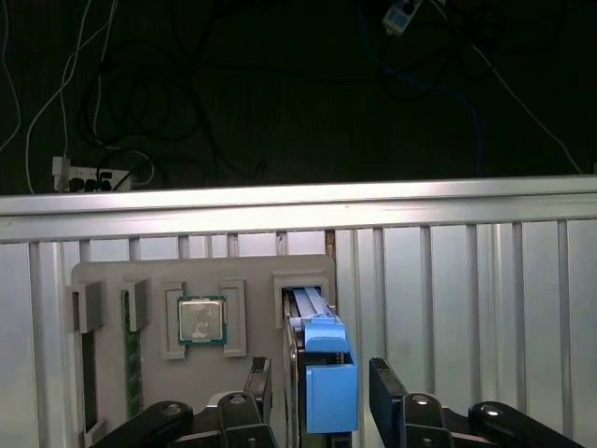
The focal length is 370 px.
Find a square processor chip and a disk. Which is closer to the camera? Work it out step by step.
Square processor chip: pixel (201, 320), depth ≈ 27.9 cm
Disk: pixel (327, 374), depth ≈ 14.4 cm
Depths: 14.4 < 27.9
Closer to the camera: disk
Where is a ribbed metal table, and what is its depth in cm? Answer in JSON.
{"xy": [465, 280], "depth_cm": 30.7}
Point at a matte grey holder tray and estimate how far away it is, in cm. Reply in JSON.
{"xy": [112, 278], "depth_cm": 28.7}
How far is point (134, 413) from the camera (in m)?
0.271
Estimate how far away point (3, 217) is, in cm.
29.3
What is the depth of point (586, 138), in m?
1.155
